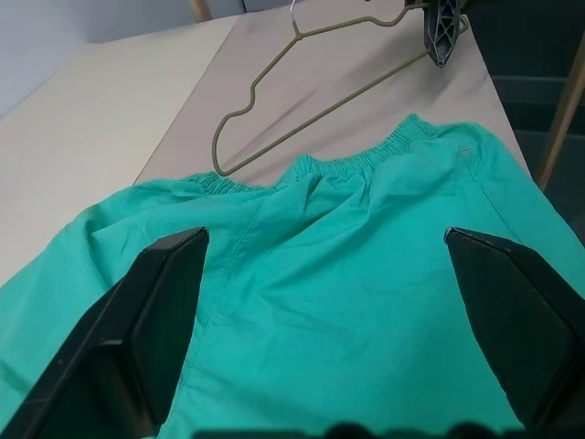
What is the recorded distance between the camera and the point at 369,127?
0.355 meters

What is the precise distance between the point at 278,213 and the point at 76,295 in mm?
168

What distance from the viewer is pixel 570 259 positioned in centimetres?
21.5

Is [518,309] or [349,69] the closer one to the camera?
[518,309]

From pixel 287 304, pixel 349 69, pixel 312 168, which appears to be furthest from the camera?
pixel 349 69

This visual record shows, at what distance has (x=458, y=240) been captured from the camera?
96 mm

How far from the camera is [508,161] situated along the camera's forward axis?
261 millimetres

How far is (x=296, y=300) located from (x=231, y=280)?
52 millimetres

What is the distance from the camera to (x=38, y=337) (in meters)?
0.259

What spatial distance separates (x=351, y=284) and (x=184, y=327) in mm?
173

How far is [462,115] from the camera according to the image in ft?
1.102

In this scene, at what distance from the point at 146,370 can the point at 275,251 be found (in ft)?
0.675

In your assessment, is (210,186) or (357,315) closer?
(357,315)

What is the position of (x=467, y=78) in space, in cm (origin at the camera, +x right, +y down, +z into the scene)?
(18.7, -15.1, 37.1)

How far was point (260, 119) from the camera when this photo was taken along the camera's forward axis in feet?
1.357

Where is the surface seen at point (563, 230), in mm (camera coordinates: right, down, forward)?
(176, 5, 226)

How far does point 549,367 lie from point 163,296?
7.3 centimetres

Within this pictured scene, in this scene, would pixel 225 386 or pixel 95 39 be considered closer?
pixel 225 386

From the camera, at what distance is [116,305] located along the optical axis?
0.065m

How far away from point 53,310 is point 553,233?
35.9cm

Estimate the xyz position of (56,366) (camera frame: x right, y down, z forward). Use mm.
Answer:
(-37, 23, 57)

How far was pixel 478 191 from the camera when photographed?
263 mm

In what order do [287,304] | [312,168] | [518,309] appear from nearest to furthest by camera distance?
1. [518,309]
2. [287,304]
3. [312,168]
